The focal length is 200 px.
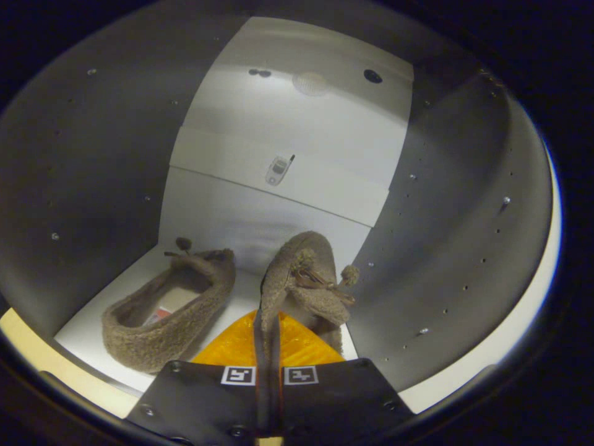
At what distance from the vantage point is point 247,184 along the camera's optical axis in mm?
261

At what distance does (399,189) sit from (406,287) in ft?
0.52

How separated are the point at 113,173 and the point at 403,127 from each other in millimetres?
408

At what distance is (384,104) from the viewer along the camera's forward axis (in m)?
0.26

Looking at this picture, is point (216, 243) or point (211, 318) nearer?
point (211, 318)

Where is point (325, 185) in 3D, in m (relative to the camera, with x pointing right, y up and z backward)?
(0.040, 0.060, -0.278)

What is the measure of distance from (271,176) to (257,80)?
0.18m

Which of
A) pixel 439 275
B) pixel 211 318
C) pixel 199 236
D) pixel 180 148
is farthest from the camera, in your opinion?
pixel 199 236

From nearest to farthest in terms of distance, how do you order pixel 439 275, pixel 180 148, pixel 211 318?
1. pixel 439 275
2. pixel 211 318
3. pixel 180 148

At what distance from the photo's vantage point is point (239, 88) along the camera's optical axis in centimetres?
22.7

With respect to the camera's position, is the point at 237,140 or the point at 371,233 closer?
the point at 237,140

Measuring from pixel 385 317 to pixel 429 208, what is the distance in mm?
151

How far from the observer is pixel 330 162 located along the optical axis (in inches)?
10.71

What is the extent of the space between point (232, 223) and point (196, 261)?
0.10m

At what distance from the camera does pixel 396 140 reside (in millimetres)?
279

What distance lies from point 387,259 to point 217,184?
0.25 metres

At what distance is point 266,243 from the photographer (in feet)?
0.95

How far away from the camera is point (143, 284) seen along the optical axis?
185mm

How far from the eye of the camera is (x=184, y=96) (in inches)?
7.53

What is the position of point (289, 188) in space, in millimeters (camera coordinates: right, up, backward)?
(-10, 54, -271)

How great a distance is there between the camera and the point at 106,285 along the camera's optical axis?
14.7 cm

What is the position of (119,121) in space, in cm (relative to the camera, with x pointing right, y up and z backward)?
(-15.6, 11.2, -10.7)

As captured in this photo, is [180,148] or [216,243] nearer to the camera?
[180,148]
